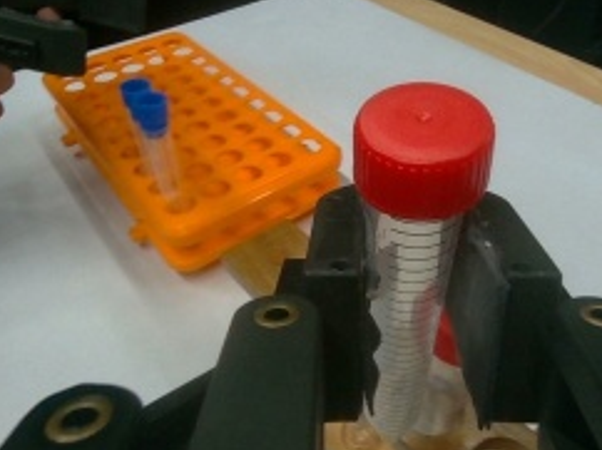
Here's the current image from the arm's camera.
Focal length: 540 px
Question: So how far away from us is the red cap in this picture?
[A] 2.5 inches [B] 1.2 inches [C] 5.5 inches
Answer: [A]

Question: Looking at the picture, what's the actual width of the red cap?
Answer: 0.7 inches

